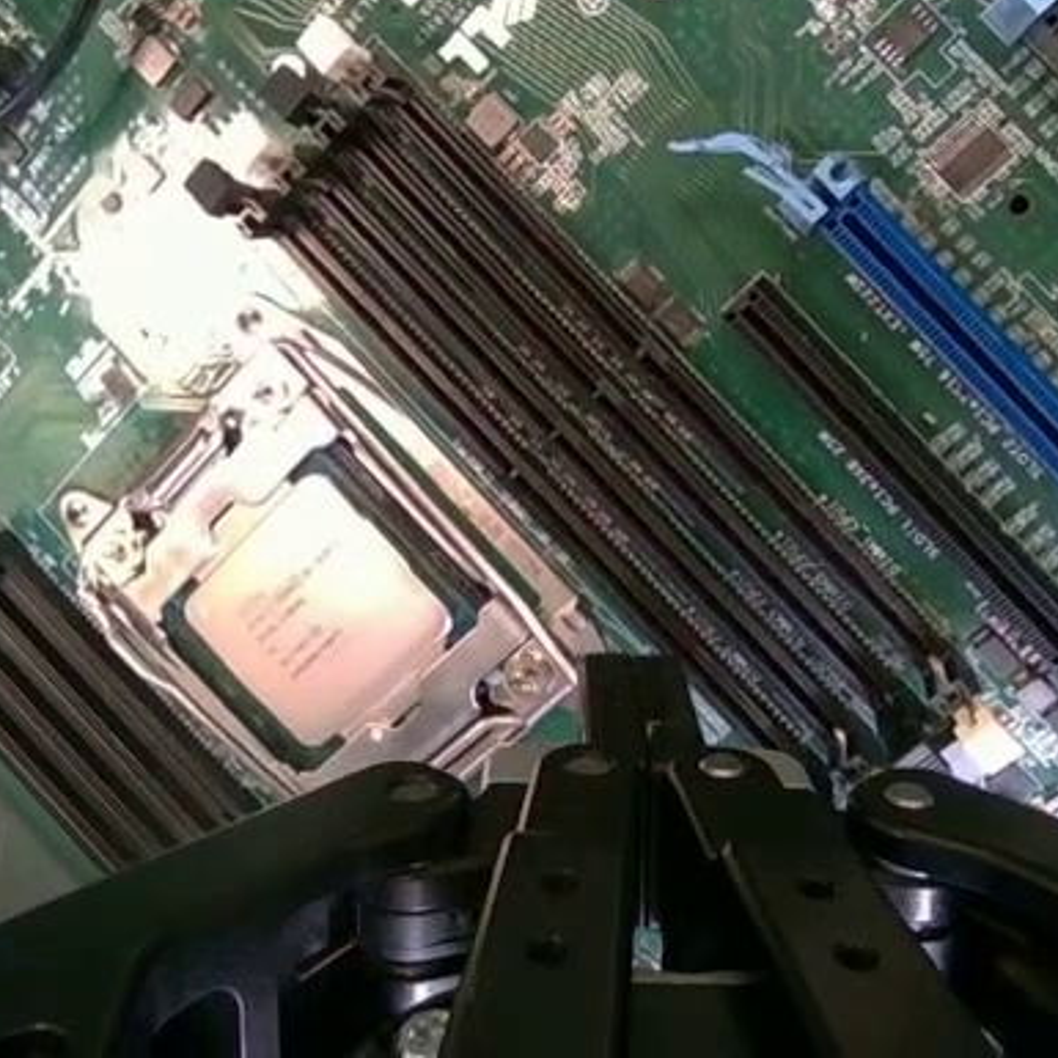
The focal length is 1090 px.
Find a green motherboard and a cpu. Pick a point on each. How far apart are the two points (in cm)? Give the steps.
Green motherboard: at (762, 94), depth ≈ 17.1 cm
Cpu: at (314, 603), depth ≈ 19.7 cm
Offset in the image plane ≈ 11.4 cm
Depth offset = 19.7 - 17.1 = 2.6 cm
Distance = √(offset in the image plane² + depth offset²) = √(11.4² + 2.6²) = 11.7 cm
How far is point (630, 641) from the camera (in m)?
0.192
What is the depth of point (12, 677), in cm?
22.2
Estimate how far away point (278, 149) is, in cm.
17.5
